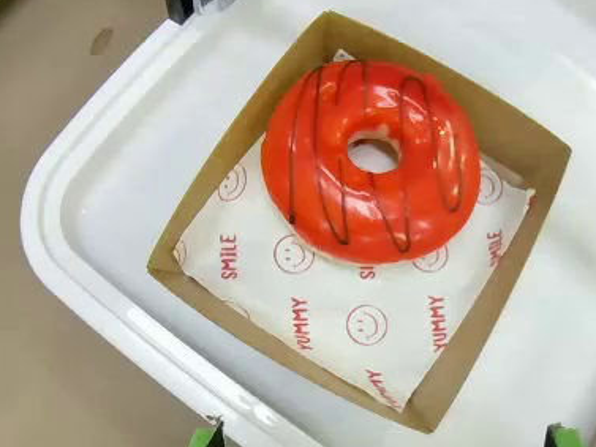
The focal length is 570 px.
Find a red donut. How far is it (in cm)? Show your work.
Position in the image: (361, 215)
Edge pixels: (263, 161), (479, 161)
Apparent size = 479 - 263 = 216 px
Physical size ~ 8.9 cm
Distance = focal length * physical size / apparent size = 570 * 8.9 / 216 = 23.5 cm
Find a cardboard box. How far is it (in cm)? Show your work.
Position in the image: (528, 155)
Edge pixels: (282, 362), (448, 68)
Apparent size = sqrt((448 - 282)**2 + (362 - 68)**2) = 338 px
Physical size ~ 14.7 cm
Distance = focal length * physical size / apparent size = 570 * 14.7 / 338 = 24.8 cm
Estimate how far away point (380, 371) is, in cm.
24.0
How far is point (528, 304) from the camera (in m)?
0.260
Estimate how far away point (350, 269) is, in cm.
24.7
